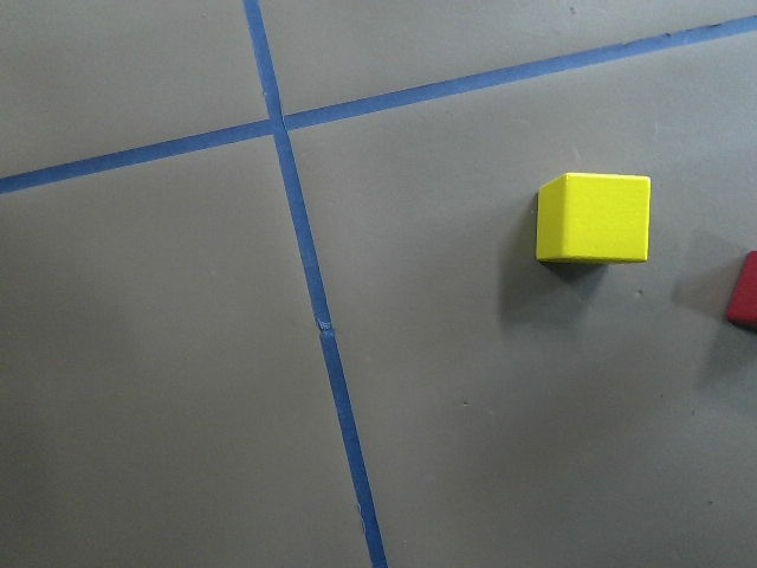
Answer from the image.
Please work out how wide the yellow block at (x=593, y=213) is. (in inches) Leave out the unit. 2.5
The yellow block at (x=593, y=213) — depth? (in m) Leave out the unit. 0.312
